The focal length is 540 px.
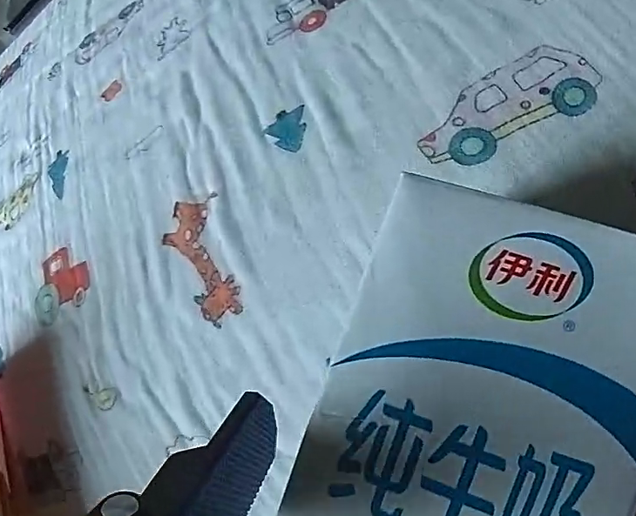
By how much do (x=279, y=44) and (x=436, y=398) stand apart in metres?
0.152

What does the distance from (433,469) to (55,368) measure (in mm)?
186

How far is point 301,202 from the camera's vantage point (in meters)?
0.168

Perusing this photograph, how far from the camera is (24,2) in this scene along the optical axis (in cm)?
40.0

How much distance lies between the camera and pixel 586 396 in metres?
0.078

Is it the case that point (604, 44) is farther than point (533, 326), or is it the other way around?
point (604, 44)

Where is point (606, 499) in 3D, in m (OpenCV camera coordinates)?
(0.045, 0.040, 0.072)

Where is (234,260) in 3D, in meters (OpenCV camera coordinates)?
(-0.028, 0.001, 0.175)

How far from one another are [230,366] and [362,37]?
118 mm

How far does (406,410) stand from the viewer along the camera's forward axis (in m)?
0.092

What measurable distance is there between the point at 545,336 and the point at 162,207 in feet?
0.511

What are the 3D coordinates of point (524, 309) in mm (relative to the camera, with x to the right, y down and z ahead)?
(35, 9, 87)

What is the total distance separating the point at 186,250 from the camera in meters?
0.187

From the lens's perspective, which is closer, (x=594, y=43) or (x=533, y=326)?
(x=533, y=326)

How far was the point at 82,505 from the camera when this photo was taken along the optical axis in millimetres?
189

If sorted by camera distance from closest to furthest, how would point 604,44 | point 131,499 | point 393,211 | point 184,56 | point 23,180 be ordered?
point 131,499 → point 393,211 → point 604,44 → point 184,56 → point 23,180

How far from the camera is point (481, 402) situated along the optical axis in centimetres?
8.6

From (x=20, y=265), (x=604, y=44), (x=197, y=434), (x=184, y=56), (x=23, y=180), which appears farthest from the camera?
(x=23, y=180)

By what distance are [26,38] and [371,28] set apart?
0.307 m

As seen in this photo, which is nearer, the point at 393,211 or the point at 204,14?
the point at 393,211

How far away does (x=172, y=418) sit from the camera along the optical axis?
0.173 m

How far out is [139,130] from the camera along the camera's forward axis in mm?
221

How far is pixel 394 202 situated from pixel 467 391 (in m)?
0.039
